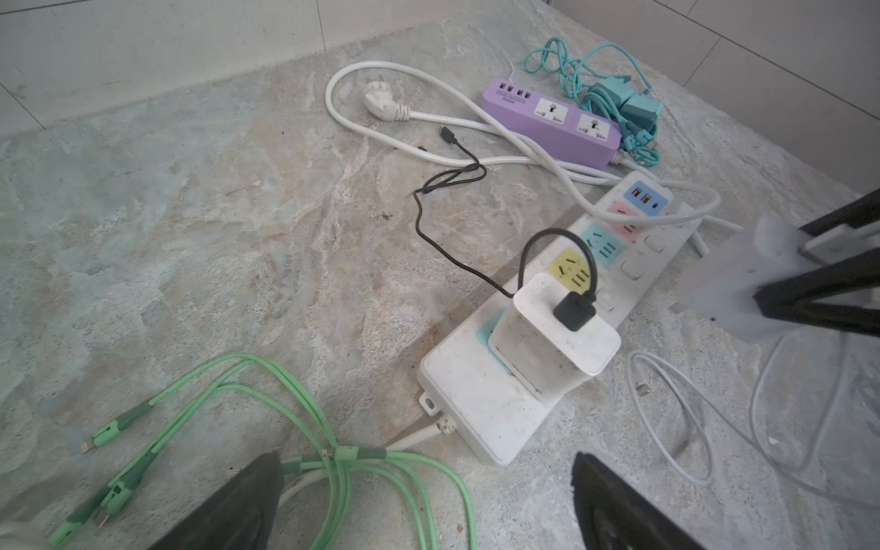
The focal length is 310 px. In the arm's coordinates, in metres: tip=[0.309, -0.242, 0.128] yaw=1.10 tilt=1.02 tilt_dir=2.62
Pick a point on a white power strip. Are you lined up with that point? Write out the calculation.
White power strip: pixel (472, 388)
Where the gripper would land, going straight down: (406, 484)
Gap right in the picture ≈ 0.039 m
Gap up in the picture ≈ 0.049 m
Picture right, in the arm's axes = (cos(yaw), sin(yaw)) = (cos(1.10), sin(1.10)) = (0.454, 0.891)
Picture up, in the arm's axes = (-sin(yaw), cos(yaw)) = (-0.891, 0.454)
Move = gap right · picture right + gap up · picture up = 0.039 · (0.454, 0.891) + 0.049 · (-0.891, 0.454) = (-0.026, 0.057) m
New position = tip + move = (0.309, -0.242) + (-0.026, 0.057) = (0.283, -0.185) m
Distance to move = √((-0.026)² + 0.057²) = 0.063 m
Lined up (within 0.02 m)? 0.063 ≥ 0.02, so no
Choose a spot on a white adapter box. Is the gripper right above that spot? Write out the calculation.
White adapter box: pixel (554, 358)
Where the gripper would land, going straight down: (406, 484)
Gap right in the picture ≈ 0.072 m
Gap up in the picture ≈ 0.050 m
Picture right, in the arm's axes = (cos(yaw), sin(yaw)) = (cos(1.10), sin(1.10)) = (0.454, 0.891)
Picture up, in the arm's axes = (-sin(yaw), cos(yaw)) = (-0.891, 0.454)
Move = gap right · picture right + gap up · picture up = 0.072 · (0.454, 0.891) + 0.050 · (-0.891, 0.454) = (-0.012, 0.087) m
New position = tip + move = (0.309, -0.242) + (-0.012, 0.087) = (0.297, -0.155) m
Distance to move = √((-0.012)² + 0.087²) = 0.088 m
Lined up (within 0.02 m)? 0.088 ≥ 0.02, so no
